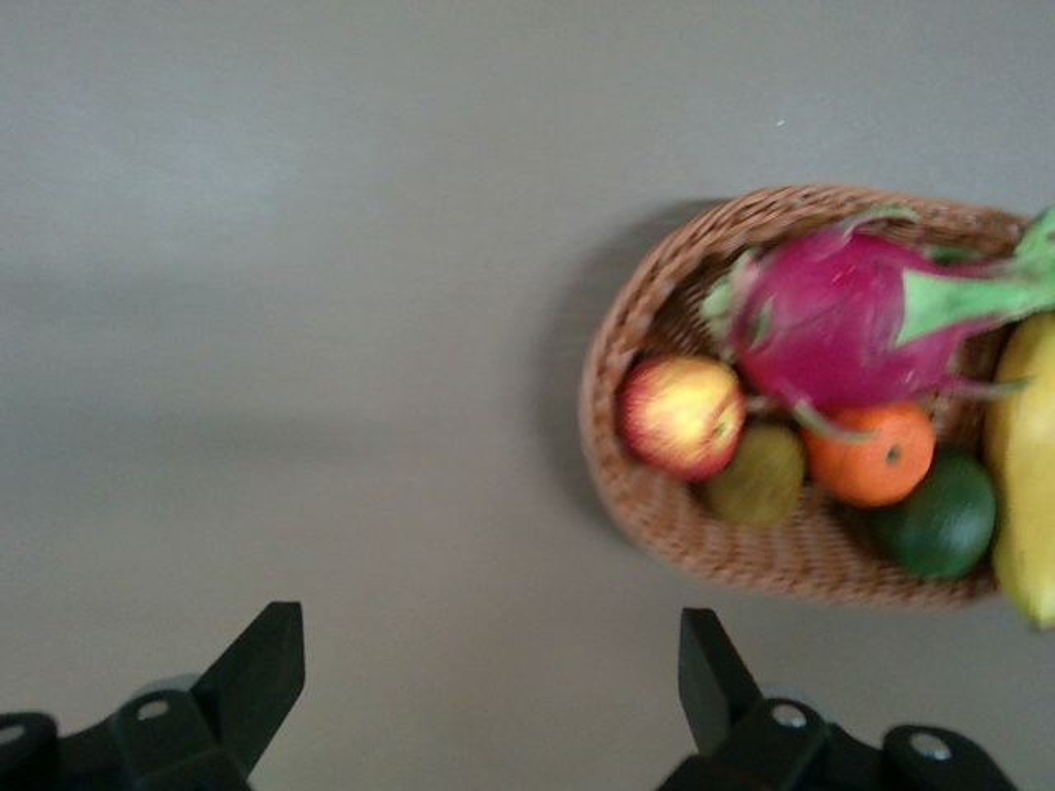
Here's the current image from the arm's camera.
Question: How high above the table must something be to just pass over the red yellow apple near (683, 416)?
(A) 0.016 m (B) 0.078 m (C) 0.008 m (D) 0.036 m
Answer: B

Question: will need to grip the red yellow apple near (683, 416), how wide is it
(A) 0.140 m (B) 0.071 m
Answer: B

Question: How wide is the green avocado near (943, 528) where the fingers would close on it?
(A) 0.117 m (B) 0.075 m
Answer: B

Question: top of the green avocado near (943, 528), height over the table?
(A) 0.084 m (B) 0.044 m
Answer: A

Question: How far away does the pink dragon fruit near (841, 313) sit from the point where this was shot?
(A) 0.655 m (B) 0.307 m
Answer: B

